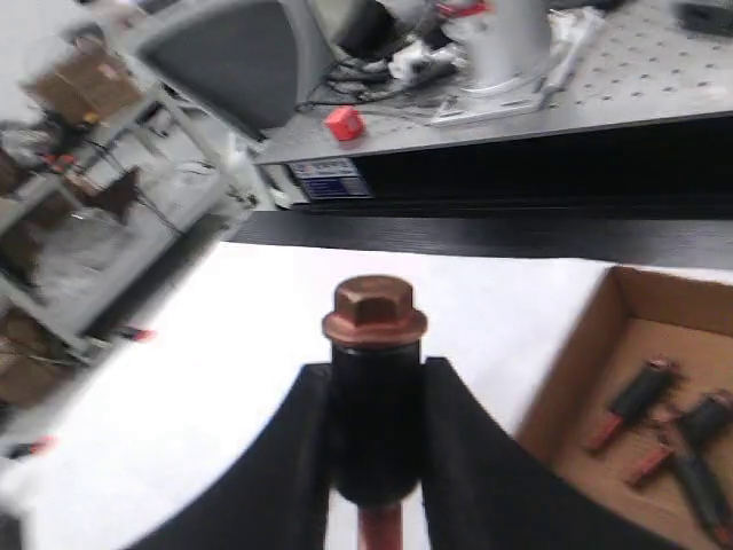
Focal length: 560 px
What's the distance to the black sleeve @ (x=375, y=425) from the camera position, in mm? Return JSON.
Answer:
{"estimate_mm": 107}
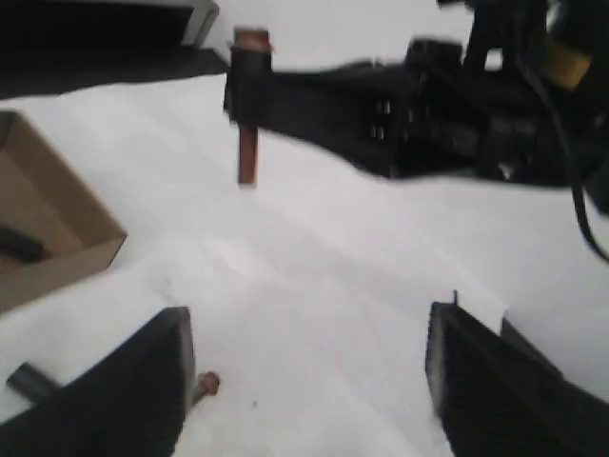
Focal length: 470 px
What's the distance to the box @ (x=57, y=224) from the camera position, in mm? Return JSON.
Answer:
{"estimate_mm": 379}
